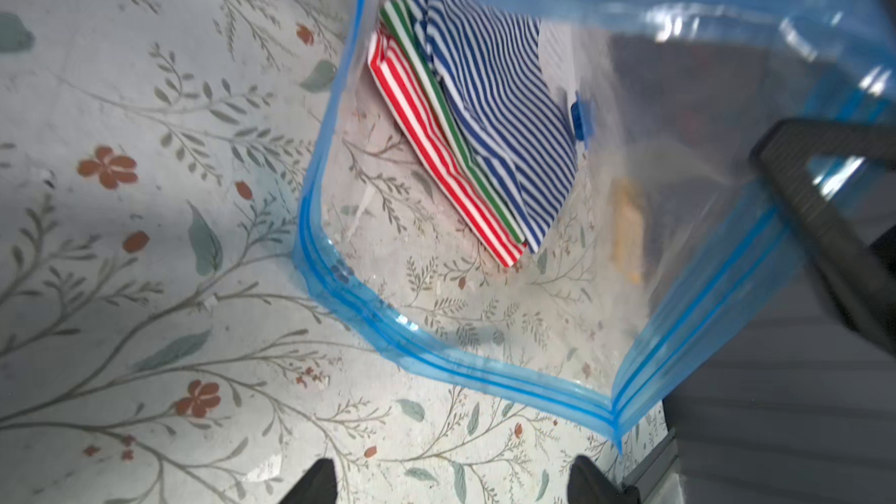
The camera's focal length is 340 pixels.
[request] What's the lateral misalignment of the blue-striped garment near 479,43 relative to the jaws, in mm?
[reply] Right by 21 millimetres.
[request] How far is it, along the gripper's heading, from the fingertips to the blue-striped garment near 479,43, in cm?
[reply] 23.1 centimetres.
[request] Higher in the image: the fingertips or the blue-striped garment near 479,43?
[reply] The blue-striped garment near 479,43.
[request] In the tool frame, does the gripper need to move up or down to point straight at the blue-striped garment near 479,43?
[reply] Up.
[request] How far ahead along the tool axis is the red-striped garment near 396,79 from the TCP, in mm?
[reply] 179 millimetres.
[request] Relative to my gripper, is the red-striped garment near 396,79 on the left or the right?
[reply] Left.
